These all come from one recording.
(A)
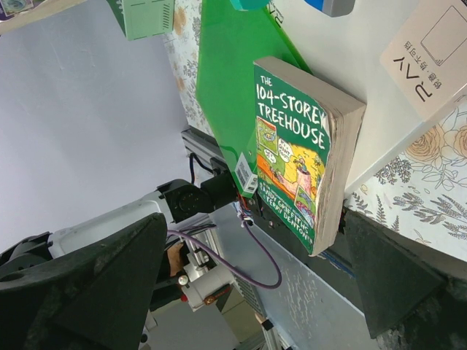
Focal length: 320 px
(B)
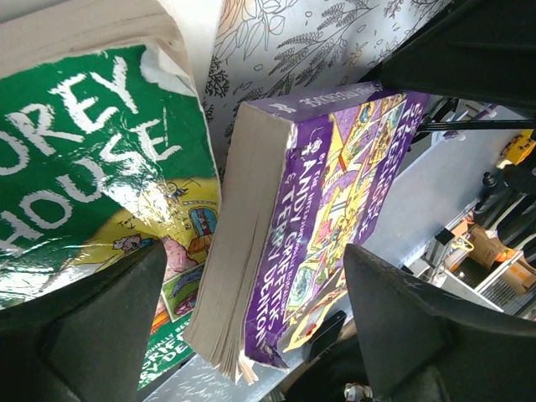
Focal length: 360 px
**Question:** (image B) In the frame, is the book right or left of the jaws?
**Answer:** left

